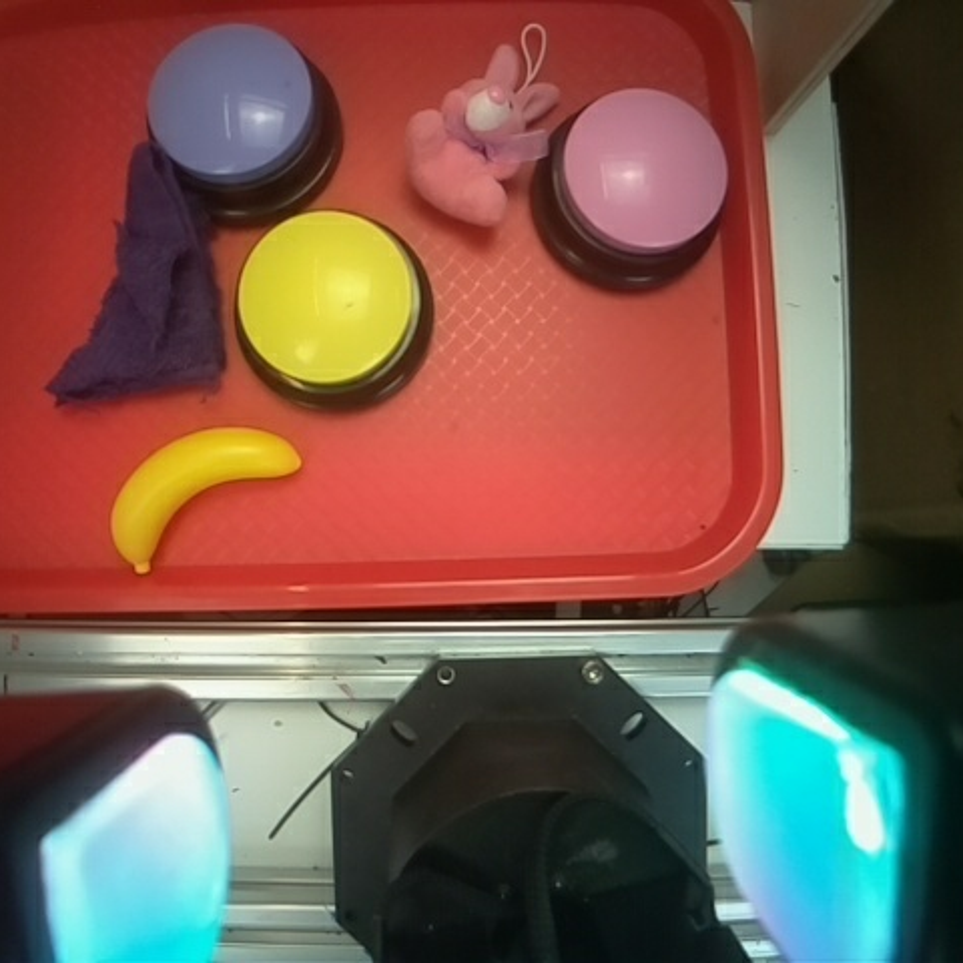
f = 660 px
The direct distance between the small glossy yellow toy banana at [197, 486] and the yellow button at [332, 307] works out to 9.5 centimeters.
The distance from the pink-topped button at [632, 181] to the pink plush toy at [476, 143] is 6.9 centimeters.
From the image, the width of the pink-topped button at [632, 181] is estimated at 7.2 centimeters.
